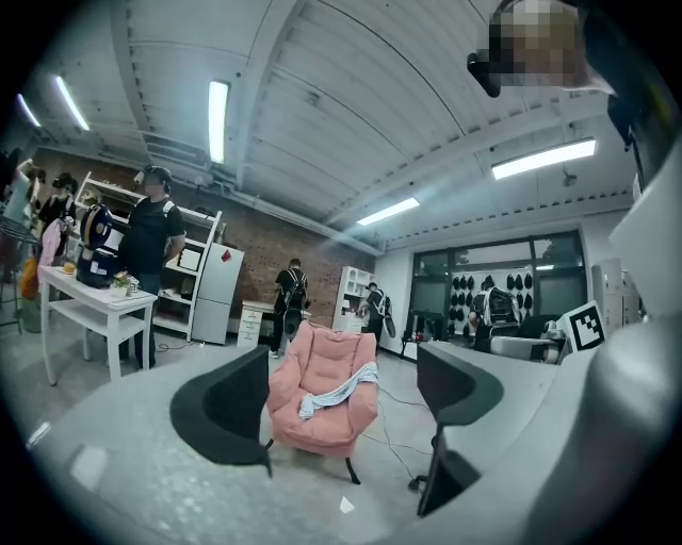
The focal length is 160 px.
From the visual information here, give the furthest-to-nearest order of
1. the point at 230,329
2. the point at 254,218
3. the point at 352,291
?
the point at 352,291, the point at 254,218, the point at 230,329

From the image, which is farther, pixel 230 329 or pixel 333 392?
pixel 230 329

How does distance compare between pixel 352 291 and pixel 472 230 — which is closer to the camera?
pixel 472 230

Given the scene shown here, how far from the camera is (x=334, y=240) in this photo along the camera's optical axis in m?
3.921

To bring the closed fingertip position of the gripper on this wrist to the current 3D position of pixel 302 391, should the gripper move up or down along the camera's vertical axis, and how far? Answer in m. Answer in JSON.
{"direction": "down", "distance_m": 0.816}

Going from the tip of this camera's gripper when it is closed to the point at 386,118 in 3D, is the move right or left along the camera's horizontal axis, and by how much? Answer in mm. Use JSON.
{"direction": "right", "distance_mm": 421}

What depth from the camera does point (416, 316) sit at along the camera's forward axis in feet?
11.219

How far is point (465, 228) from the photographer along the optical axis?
261.7cm

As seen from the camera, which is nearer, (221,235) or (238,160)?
(238,160)

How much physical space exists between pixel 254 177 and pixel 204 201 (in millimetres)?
1108

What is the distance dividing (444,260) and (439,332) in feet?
5.137

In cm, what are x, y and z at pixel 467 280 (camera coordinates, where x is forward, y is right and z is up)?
(270.9, 244.1, -31.4)

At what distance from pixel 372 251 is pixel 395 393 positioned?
3198 millimetres

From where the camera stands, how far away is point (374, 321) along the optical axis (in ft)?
10.732

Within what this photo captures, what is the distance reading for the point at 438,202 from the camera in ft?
7.606

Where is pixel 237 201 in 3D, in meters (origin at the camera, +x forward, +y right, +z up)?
(2.640, -2.064, 1.221)

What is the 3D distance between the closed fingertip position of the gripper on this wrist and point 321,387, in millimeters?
1194

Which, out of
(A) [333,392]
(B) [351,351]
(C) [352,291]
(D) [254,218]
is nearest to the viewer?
(A) [333,392]

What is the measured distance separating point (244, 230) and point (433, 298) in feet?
13.693

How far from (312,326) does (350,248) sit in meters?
3.045

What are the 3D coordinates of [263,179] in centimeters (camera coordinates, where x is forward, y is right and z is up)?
(253.7, -146.3, 156.1)

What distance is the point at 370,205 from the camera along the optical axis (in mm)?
2869

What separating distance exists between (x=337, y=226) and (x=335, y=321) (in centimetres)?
233.1

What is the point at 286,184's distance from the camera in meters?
2.655

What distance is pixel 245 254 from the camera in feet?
9.156

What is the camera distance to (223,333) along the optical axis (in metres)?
1.967

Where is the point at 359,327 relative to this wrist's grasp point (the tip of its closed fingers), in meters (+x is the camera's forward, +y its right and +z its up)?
(3.233, 0.333, -1.316)
